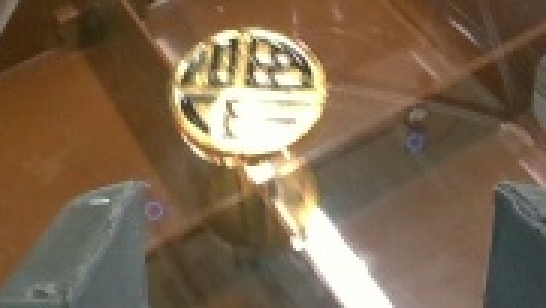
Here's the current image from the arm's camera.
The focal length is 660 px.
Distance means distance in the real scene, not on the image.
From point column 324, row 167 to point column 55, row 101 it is 11.1cm.
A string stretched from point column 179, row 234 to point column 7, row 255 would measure 8.0cm.
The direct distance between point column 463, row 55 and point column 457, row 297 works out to 9.4cm.
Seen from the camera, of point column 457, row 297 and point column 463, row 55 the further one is point column 463, row 55.
